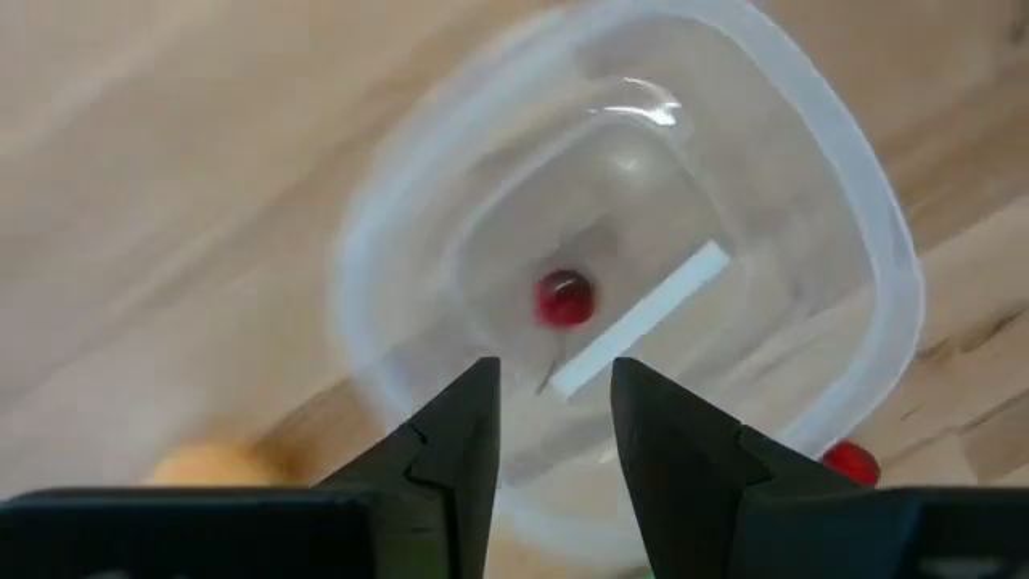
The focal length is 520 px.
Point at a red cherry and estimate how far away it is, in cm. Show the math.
Position in the image: (566, 296)
Edge pixels: (536, 299), (594, 299)
Size in pixels = 594 - 536 = 58 px
Real size ≈ 2.3 cm
Depth = focal length × real size / size in pixels = 520 × 2.3 / 58 = 20.6 cm
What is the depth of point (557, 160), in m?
0.20
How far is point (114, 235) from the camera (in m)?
0.20
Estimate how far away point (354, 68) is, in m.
0.19
